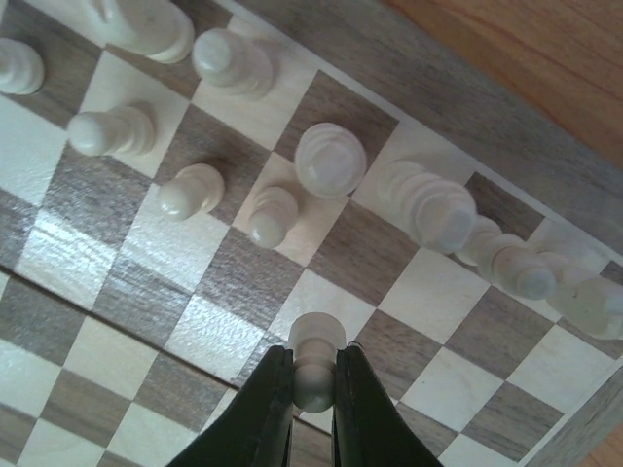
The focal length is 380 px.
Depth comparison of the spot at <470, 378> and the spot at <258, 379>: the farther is the spot at <470, 378>.
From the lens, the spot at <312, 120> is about 12 cm away.
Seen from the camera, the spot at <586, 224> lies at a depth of 13 cm.
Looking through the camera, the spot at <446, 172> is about 13 cm away.
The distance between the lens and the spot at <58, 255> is 14 cm.
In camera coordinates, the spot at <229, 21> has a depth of 12 cm.
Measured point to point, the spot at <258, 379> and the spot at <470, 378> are 11 cm apart.
